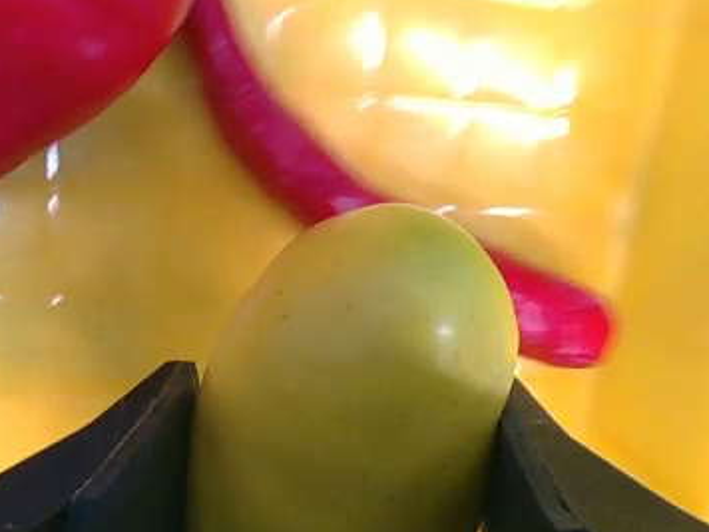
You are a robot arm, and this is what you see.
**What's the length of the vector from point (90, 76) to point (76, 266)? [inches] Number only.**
2.9

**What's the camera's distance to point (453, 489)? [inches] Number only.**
4.5

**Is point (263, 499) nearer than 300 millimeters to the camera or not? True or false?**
True.

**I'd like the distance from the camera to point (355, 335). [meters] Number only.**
0.108

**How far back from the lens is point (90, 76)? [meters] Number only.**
0.131

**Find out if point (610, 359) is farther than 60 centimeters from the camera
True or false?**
False.

